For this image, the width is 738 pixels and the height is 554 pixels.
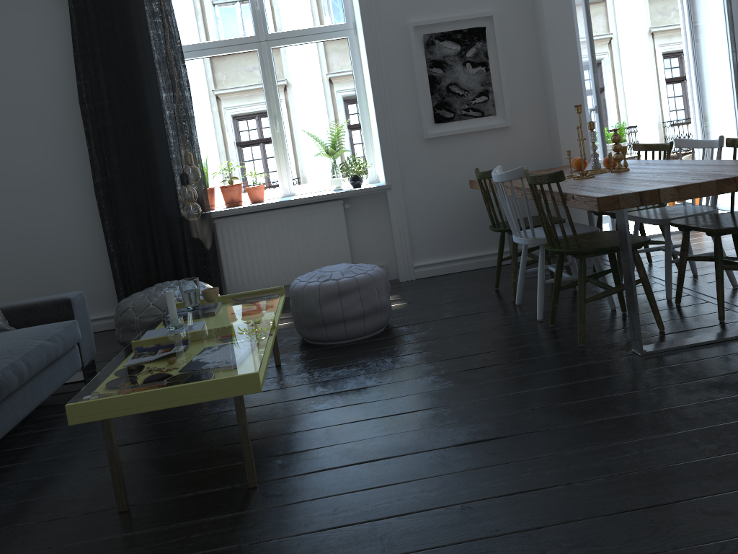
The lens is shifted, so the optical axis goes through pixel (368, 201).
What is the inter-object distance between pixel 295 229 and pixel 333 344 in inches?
59.5

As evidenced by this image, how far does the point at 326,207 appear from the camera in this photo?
194 inches

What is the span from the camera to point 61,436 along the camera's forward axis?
2798 millimetres

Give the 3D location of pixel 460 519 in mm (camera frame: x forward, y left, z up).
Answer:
(1746, -253, -873)

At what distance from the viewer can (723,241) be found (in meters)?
4.68

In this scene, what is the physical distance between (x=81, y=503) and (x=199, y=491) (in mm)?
416

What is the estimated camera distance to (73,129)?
4718 millimetres

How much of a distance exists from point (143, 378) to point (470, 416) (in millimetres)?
7843

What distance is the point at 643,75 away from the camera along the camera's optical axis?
13479 millimetres

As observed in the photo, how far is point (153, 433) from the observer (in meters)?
2.66

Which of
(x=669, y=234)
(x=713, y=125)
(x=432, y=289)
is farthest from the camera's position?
(x=713, y=125)

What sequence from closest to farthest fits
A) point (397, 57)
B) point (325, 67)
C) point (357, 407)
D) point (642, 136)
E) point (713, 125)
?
point (357, 407)
point (397, 57)
point (325, 67)
point (642, 136)
point (713, 125)

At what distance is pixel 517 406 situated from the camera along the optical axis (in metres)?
2.40

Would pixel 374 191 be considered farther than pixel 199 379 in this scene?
No

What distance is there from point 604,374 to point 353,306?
55.6 inches

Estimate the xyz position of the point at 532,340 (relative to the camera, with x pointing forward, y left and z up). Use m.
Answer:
(3.12, -0.81, -0.69)

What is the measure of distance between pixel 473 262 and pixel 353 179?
1.15 meters

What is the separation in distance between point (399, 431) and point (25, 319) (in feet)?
7.71

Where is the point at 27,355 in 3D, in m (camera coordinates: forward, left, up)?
(2.92, 1.57, -0.71)

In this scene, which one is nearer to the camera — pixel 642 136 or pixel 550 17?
pixel 550 17

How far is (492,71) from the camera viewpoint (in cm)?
493

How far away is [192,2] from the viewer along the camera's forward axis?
5.20 m
